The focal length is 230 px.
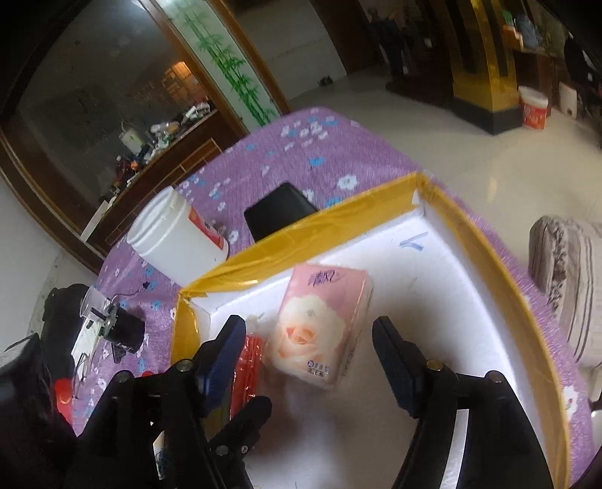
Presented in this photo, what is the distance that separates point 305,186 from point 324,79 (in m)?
4.496

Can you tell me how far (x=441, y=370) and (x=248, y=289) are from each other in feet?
0.554

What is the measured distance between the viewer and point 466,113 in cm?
130.2

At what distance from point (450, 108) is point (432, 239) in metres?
2.340

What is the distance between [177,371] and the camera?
68 millimetres

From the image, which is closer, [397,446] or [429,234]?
[397,446]

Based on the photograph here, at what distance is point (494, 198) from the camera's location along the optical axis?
3.109 feet

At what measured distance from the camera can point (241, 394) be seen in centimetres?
14.2

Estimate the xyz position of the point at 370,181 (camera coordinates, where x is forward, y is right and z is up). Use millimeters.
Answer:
(233, 69, 84)

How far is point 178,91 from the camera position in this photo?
2.659ft

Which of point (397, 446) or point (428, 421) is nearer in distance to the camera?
point (428, 421)

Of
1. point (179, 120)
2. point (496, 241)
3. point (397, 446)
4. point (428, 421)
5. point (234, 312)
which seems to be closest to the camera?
point (428, 421)

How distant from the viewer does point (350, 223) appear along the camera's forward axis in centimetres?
17.0

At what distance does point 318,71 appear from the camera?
10.664ft

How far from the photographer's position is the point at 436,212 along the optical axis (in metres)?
0.142

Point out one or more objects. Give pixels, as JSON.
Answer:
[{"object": "bamboo-painted panel", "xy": [226, 64]}]

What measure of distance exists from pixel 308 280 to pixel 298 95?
14.918 feet

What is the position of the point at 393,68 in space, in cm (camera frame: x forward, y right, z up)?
(212.9, 114.5, 253.5)
